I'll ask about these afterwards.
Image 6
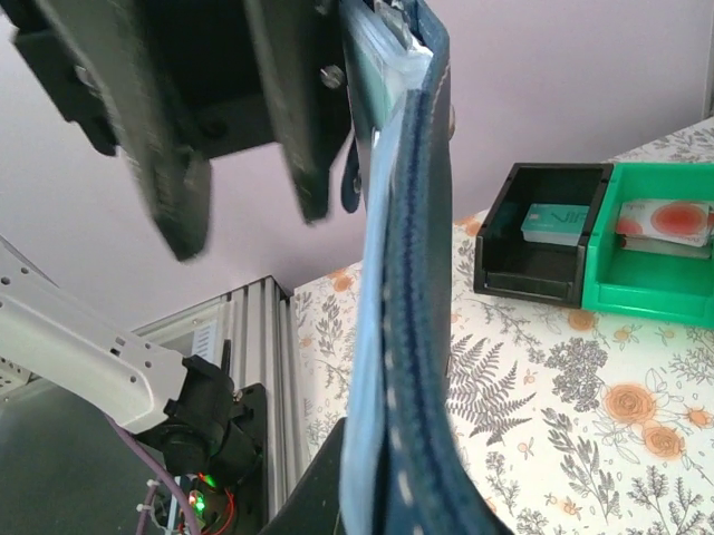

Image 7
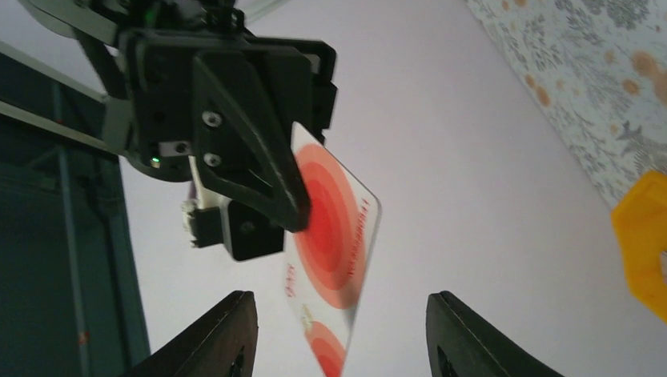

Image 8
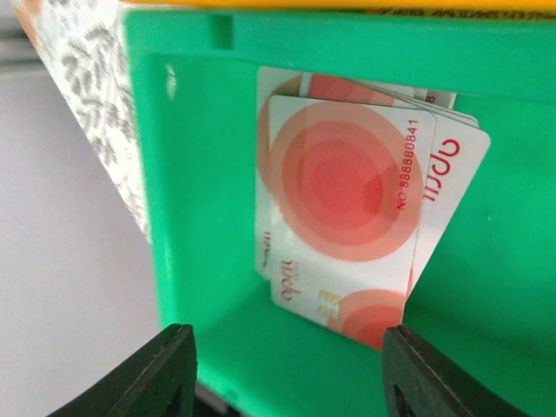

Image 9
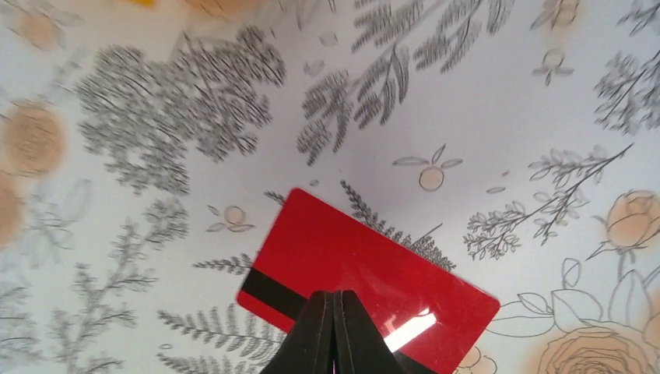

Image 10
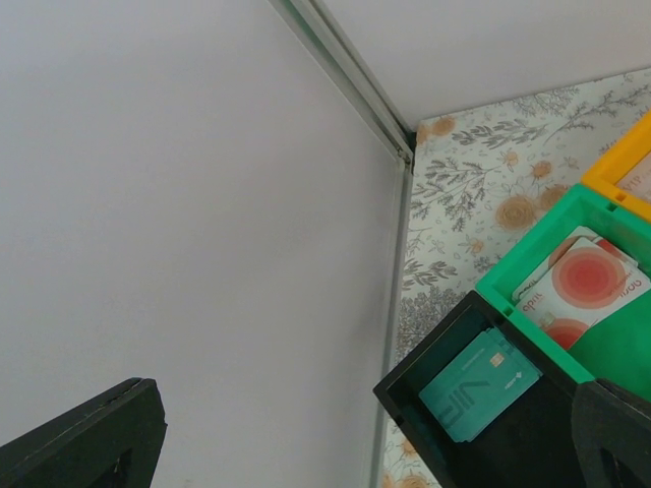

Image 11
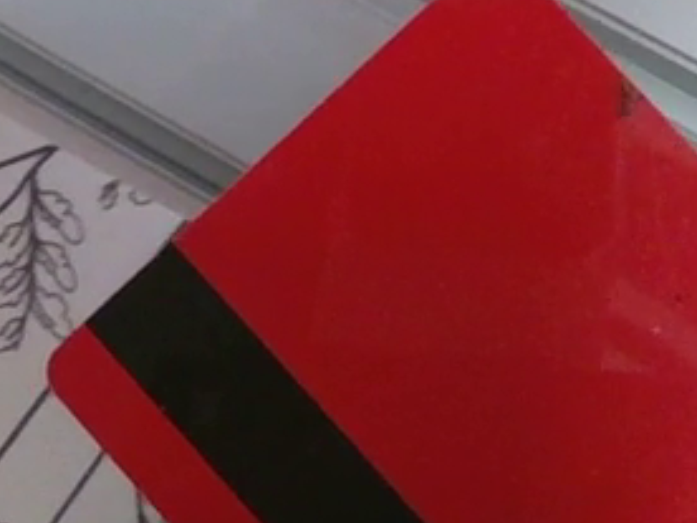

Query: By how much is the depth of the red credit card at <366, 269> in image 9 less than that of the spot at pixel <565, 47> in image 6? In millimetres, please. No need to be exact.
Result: 485 mm.
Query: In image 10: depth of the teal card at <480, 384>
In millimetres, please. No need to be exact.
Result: 373 mm.
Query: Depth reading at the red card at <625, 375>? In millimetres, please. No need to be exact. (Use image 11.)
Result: 91 mm.
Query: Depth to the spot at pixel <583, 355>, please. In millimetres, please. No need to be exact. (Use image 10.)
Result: 355 mm.
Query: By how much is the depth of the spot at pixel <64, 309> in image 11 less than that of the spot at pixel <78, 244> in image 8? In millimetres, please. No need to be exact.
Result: 194 mm.
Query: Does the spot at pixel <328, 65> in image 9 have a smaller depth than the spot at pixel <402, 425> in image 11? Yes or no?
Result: No.
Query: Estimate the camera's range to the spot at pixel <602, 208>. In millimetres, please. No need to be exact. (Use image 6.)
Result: 493 mm.
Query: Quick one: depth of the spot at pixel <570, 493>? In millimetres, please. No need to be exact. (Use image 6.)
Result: 388 mm.
